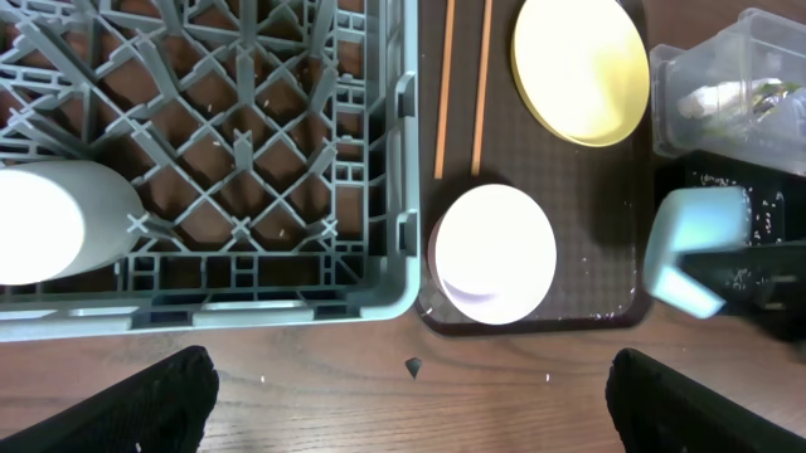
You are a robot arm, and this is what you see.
Prompt: how far forward must the claw go to be level with the dark brown serving tray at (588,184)
In cm, please.
Response: Around 35.5 centimetres

Prompt: Sideways distance, fingertips to the dark brown serving tray, in cm?
Response: Right: 20.2 centimetres

